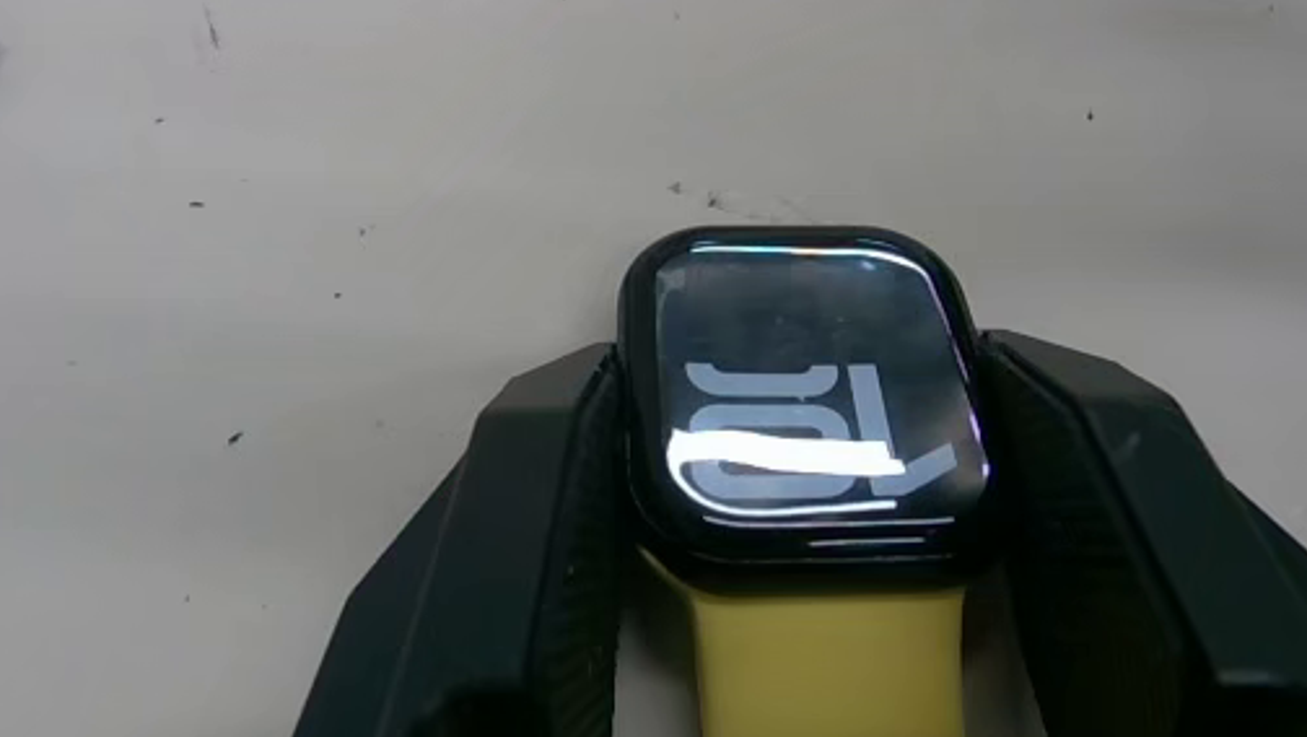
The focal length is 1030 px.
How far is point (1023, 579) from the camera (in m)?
0.087
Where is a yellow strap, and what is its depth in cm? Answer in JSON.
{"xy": [828, 694], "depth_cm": 7.9}
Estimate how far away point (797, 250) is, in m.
0.102
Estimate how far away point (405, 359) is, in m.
0.106
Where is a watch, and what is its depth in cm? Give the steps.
Position in the image: (812, 473)
Endpoints: (652, 561), (986, 561)
Size in pixels = 986 − 652 = 334 px
Physical size ≈ 2.7 cm
Distance = focal length × physical size ÷ size in pixels = 1030 × 2.7 ÷ 334 = 8.3 cm
